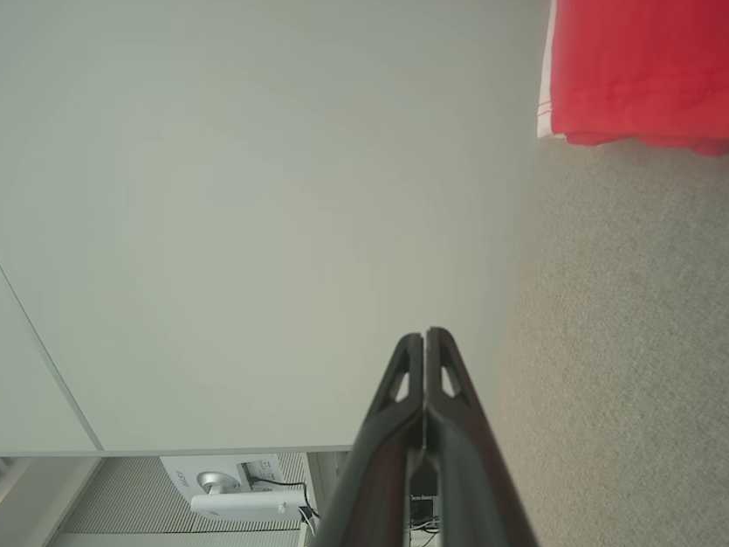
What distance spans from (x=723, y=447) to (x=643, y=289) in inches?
3.08

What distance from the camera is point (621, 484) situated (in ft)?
0.68

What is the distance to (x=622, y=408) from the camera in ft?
0.69

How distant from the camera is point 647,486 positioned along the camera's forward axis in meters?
0.19

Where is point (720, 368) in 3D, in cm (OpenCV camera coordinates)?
(13.8, 3.6, 14.7)

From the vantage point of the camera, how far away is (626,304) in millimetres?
208

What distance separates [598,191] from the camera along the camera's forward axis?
24.1 cm

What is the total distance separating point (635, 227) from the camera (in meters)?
0.20

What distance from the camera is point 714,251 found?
15.2 cm

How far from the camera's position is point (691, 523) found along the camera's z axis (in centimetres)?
15.9

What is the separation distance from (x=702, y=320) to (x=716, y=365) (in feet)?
0.06

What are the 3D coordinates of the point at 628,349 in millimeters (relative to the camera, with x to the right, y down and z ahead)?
(137, 39, 206)

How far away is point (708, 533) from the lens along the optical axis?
0.491 feet

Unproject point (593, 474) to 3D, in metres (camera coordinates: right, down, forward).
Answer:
(0.139, 0.123, 0.240)
